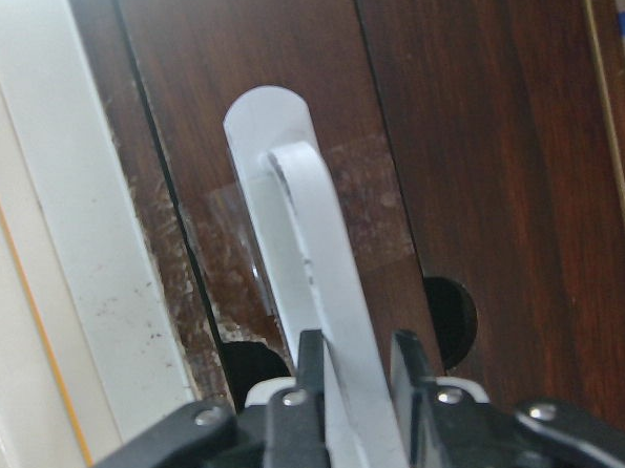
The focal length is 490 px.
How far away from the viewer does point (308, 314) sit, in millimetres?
around 169 mm
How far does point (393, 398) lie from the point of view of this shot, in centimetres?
around 14.8 cm
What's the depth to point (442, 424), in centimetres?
around 9.5 cm
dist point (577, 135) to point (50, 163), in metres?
around 0.198 m
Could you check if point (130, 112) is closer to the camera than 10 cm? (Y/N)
N
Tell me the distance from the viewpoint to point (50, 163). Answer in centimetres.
around 16.0 cm
